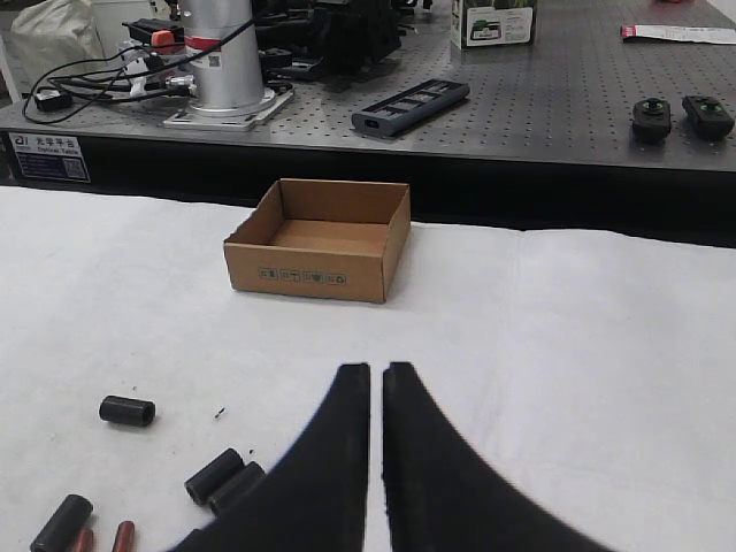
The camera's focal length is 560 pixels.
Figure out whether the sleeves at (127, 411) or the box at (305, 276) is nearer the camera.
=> The sleeves
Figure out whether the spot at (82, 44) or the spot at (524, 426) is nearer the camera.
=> The spot at (524, 426)
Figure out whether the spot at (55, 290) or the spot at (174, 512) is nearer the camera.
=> The spot at (174, 512)
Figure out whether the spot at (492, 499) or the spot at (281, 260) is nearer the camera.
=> The spot at (492, 499)
